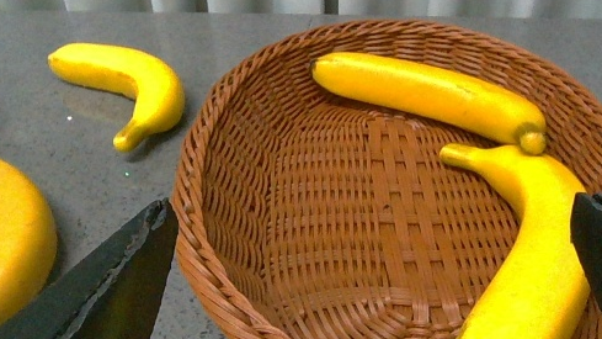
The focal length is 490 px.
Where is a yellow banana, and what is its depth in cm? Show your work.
Position in the image: (459, 99)
Endpoints: (318, 59), (544, 128)
Size in the image = √((544 - 318)² + (128 - 59)²) = 236 px
Physical size ≈ 17.6 cm
Distance = focal length · physical size / size in the image = 490 · 17.6 / 236 = 36.5 cm
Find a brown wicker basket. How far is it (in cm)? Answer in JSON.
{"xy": [339, 253], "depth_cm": 27.7}
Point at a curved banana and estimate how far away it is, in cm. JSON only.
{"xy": [5, 271], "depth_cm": 23.8}
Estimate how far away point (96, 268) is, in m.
0.075
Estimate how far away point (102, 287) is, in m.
0.072
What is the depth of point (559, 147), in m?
0.319
